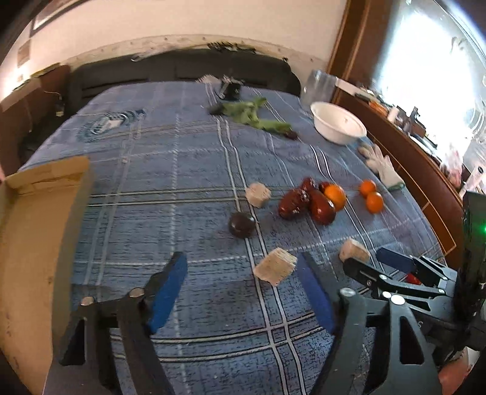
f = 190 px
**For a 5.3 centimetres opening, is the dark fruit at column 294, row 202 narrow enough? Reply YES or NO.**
YES.

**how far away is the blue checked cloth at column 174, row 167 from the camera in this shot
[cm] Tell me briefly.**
That's 22.9 centimetres.

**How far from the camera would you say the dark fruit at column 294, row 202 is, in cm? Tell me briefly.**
The camera is 20.1 centimetres from the dark fruit at column 294, row 202.

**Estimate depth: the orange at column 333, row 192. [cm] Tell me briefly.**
Roughly 21.6 centimetres from the viewpoint.

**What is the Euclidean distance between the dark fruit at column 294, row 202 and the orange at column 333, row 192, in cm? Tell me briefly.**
About 6.0 centimetres, straight-line.

